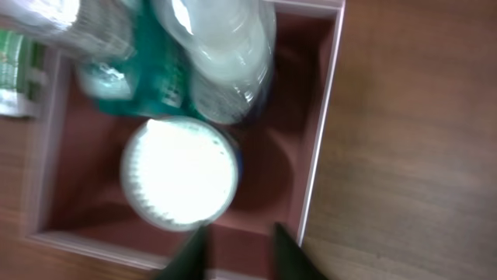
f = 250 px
The real-world width of the round white-lidded jar at x=180, y=166 is close to 0.087 m.
Looking through the camera, the round white-lidded jar at x=180, y=166 is about 0.178 m away.
